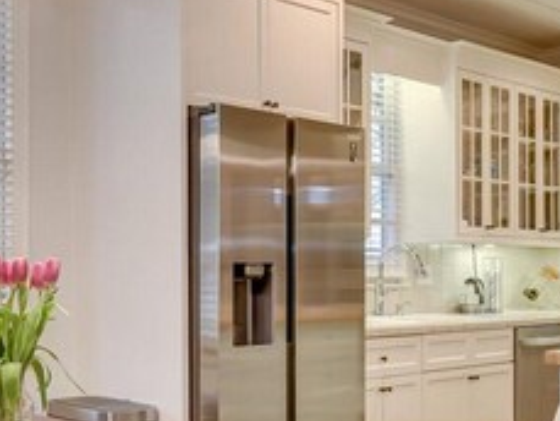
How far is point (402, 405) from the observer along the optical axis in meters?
4.66

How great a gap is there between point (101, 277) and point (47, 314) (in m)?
1.97

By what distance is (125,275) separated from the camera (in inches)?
148

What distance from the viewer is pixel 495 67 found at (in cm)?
606

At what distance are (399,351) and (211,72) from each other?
5.92 feet

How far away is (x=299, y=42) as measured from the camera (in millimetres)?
4212

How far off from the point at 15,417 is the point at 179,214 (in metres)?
1.73

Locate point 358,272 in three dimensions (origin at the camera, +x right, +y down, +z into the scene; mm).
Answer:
(332, 285, 4185)

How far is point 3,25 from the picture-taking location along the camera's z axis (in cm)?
368

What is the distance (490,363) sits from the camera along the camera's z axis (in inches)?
209

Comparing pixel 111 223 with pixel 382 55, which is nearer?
pixel 111 223

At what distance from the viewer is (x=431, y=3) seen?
5813mm

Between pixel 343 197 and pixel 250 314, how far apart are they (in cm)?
75

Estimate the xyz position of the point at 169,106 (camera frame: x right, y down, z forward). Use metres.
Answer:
(-0.45, -0.42, 3.62)

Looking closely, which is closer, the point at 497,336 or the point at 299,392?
the point at 299,392

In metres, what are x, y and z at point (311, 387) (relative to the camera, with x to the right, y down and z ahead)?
(0.12, 0.77, 3.94)

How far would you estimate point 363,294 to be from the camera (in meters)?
4.21

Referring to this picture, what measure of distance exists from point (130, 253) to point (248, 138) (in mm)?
683

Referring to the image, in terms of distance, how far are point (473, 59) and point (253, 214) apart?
265 centimetres

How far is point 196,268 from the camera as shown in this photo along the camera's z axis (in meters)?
3.59

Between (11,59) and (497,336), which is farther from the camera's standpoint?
(497,336)
